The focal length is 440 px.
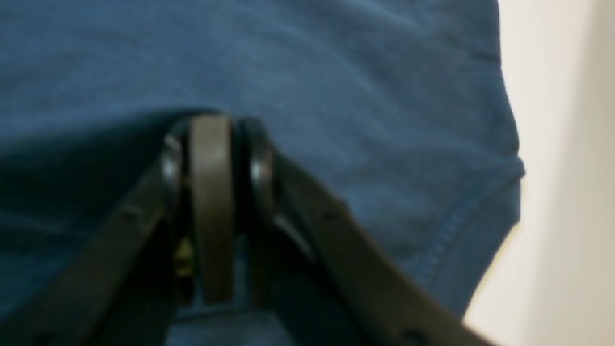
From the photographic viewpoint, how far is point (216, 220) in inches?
3.60

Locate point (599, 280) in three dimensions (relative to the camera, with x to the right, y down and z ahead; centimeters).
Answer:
(13.8, 5.2, 23.7)

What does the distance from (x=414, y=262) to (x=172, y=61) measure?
13.7cm

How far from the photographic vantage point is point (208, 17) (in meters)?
0.20

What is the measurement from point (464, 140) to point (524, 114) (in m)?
0.04

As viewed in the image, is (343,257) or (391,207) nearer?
(343,257)

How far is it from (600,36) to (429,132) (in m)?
0.13

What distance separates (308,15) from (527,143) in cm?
12.6

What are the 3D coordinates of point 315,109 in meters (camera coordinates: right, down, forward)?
(0.003, -0.029, 0.204)

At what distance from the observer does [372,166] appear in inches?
8.14

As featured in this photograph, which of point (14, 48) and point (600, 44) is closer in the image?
point (14, 48)

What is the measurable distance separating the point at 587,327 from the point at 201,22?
227mm

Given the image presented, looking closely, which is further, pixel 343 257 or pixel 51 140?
pixel 51 140

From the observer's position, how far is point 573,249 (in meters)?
0.24

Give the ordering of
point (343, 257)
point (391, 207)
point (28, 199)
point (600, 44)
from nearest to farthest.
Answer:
point (343, 257), point (28, 199), point (391, 207), point (600, 44)

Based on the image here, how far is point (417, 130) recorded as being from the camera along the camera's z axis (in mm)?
220

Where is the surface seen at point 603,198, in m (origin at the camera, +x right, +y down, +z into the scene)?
(0.146, 0.013, 0.250)

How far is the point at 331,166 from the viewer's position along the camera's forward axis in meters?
0.20

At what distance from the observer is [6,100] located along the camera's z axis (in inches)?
6.20

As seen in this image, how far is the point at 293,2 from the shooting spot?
0.697 ft

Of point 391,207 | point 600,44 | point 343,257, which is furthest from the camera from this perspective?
point 600,44

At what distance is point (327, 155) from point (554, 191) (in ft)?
0.39

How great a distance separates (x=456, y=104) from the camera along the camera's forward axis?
0.23 m
